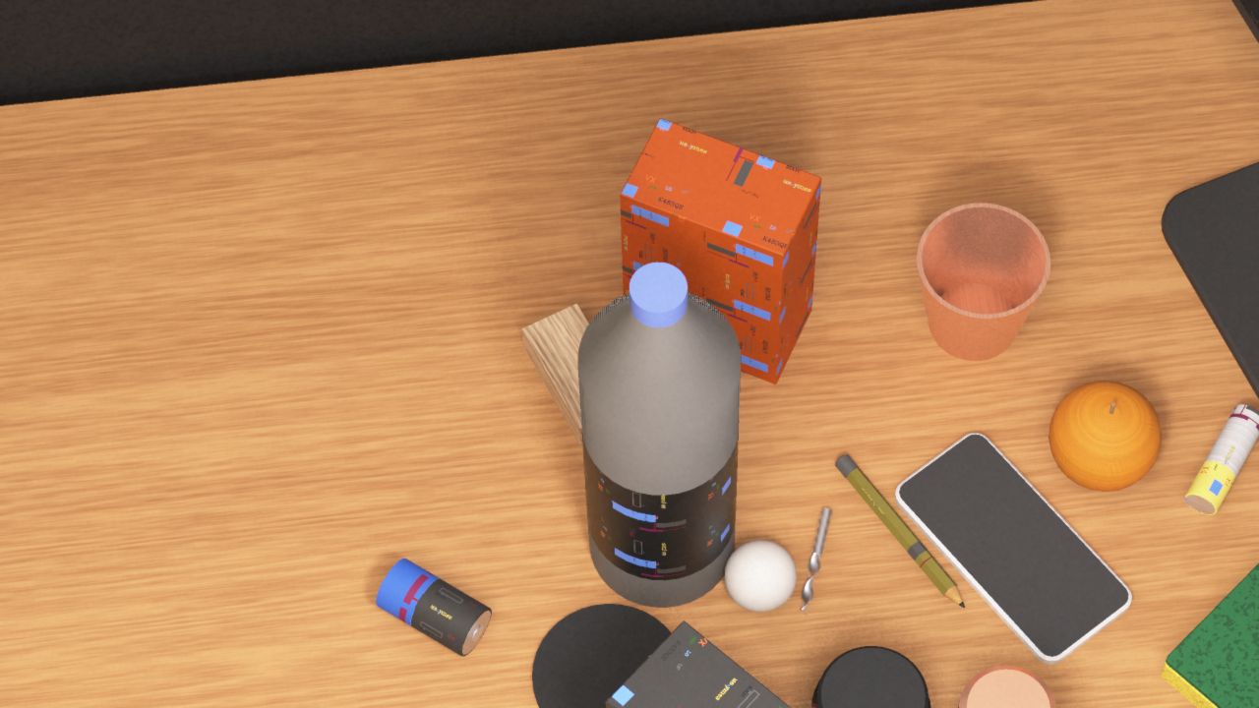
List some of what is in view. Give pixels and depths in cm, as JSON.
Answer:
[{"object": "ball", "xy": [760, 575], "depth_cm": 183.5}]

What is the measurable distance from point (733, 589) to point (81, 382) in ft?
1.419

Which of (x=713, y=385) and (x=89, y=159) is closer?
(x=713, y=385)

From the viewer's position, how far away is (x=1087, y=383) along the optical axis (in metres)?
1.884

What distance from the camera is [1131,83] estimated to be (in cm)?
204.1

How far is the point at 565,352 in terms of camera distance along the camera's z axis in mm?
1925

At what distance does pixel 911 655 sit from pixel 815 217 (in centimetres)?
26.5

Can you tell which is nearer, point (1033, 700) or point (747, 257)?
point (1033, 700)

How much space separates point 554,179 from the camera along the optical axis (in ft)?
6.605

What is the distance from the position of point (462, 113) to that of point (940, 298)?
357 mm

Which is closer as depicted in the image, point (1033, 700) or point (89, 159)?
point (1033, 700)

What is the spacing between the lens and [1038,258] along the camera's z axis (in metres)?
1.905

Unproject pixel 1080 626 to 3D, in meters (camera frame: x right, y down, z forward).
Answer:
(0.266, 0.161, 1.852)

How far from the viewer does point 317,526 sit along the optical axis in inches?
74.78

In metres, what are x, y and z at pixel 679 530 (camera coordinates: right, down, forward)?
(0.028, 0.100, 1.777)

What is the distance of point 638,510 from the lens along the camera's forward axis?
175.6 cm

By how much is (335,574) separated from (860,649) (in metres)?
0.346

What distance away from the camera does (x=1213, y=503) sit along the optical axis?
1877 millimetres
